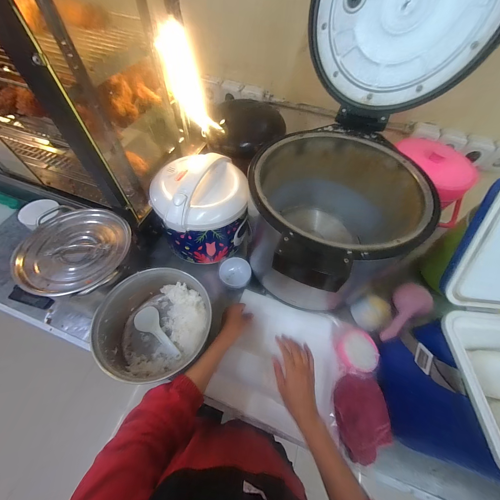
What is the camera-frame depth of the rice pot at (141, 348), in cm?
51.2
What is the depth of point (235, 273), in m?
0.625
